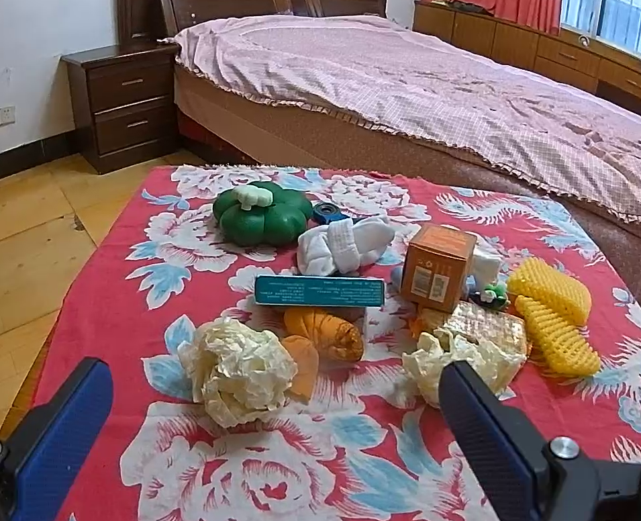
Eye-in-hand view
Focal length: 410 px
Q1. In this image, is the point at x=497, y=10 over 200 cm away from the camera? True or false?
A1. True.

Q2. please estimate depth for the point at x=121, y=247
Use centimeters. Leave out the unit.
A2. 35.0

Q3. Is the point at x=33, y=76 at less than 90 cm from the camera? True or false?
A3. False.

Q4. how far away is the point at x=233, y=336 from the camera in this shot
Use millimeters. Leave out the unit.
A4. 227

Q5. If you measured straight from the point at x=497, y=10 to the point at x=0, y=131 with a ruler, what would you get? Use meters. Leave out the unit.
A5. 3.513

